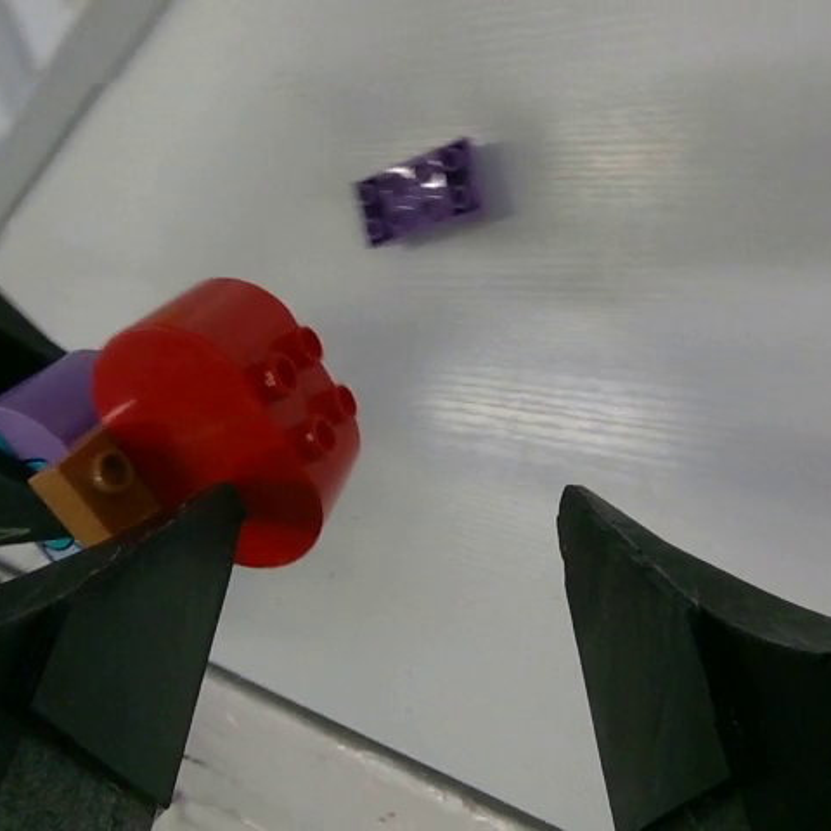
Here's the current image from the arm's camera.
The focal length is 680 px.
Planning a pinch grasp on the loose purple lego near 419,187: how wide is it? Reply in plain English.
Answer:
To fit around the loose purple lego near 419,187, the fingers should spread 0.031 metres.
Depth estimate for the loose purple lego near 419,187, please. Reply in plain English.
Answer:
Seen from the camera, the loose purple lego near 419,187 lies at a depth of 0.297 metres.
